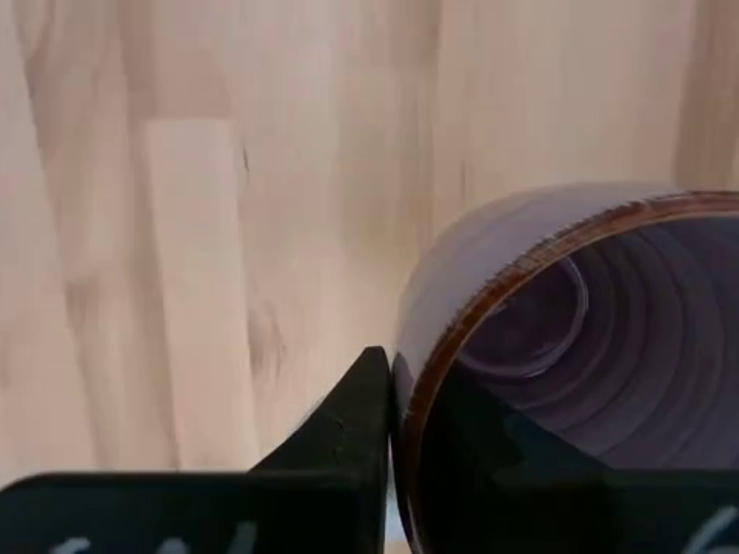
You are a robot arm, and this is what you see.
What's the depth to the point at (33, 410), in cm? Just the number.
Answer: 26.4
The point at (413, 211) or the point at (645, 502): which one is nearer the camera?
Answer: point at (645, 502)
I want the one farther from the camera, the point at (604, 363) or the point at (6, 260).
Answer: point at (6, 260)
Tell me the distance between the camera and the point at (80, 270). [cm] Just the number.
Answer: 24.3
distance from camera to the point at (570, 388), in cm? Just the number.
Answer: 14.5
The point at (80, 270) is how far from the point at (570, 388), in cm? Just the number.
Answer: 22.7
